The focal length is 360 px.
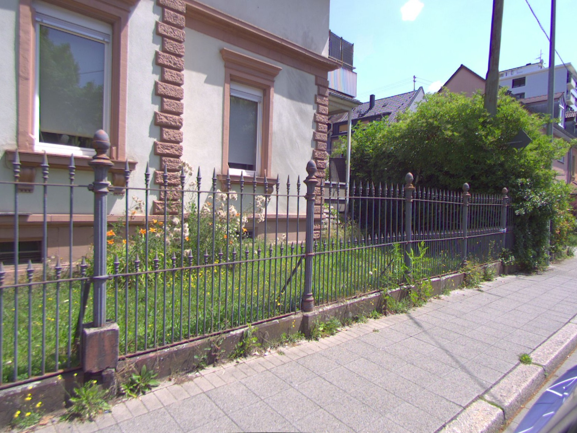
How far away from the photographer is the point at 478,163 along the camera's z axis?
29.2ft

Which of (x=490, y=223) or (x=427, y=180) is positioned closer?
(x=490, y=223)

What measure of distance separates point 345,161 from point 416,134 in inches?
98.3

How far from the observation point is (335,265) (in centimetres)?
653

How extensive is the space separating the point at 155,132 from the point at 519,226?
26.8 feet

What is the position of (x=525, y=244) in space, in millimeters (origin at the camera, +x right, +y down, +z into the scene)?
(5365, 604, 8407)

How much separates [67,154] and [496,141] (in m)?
9.25

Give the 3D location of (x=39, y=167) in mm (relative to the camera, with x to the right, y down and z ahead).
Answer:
(-3370, -638, 4675)

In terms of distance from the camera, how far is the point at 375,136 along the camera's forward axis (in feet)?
43.3

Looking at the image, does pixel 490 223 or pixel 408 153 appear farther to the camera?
pixel 408 153

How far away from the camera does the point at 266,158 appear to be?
8.44m

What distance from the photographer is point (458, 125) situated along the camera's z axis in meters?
9.02

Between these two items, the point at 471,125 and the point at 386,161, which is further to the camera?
the point at 386,161

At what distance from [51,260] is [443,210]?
30.6ft

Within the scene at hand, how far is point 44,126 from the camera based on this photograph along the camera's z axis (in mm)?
4957

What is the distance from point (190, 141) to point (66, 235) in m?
3.01

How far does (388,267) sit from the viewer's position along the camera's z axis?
6.36 metres

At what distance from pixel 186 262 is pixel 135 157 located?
191 cm

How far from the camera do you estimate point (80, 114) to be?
5264 millimetres

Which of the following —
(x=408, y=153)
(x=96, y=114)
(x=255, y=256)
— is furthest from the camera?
(x=408, y=153)

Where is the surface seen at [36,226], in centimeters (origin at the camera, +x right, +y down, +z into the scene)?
(-341, 14, 467)

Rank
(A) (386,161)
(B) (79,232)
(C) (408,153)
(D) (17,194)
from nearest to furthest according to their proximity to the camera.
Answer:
(D) (17,194) → (B) (79,232) → (C) (408,153) → (A) (386,161)

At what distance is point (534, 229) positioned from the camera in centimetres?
894
